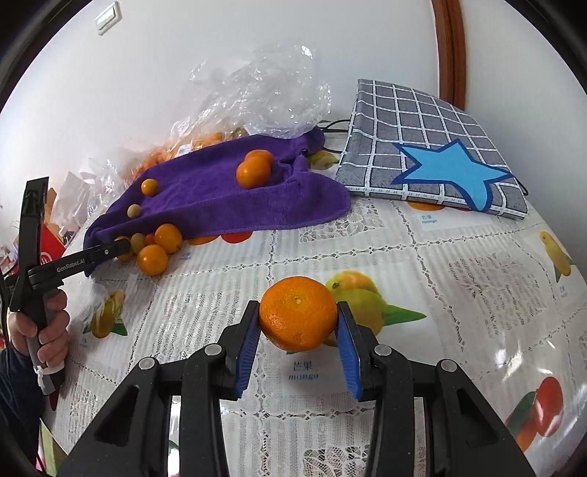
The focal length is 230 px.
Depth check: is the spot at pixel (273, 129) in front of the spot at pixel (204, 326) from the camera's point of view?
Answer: no
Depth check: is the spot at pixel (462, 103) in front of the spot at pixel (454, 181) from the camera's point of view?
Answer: no
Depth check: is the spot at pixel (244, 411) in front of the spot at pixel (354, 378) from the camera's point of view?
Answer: no
